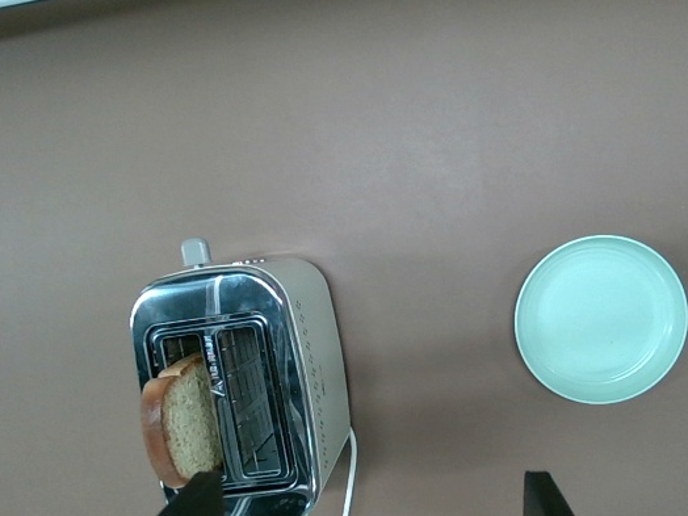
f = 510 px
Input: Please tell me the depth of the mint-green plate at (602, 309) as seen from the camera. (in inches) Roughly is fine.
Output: 24 in or so.
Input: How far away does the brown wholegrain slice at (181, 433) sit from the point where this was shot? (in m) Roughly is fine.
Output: The depth is 0.43 m.
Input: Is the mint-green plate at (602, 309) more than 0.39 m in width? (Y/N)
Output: N
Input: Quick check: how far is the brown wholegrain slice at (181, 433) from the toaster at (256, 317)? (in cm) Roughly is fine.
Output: Roughly 12 cm in a straight line.
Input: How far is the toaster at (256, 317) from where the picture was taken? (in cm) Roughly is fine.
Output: Somewhere near 45 cm.
